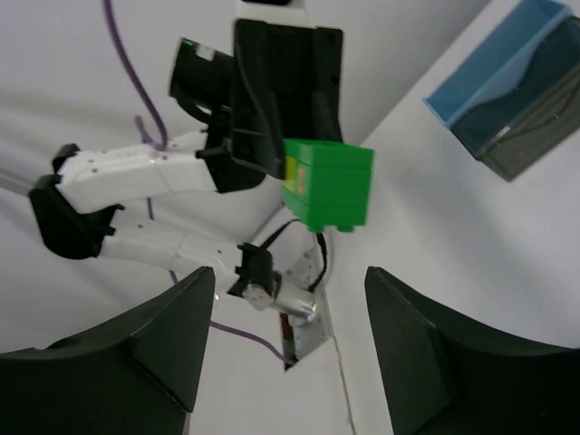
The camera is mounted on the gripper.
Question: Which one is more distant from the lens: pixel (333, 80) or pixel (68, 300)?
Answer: Pixel (68, 300)

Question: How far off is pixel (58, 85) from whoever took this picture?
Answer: Around 71.3 centimetres

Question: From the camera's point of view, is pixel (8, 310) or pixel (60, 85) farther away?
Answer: Pixel (8, 310)

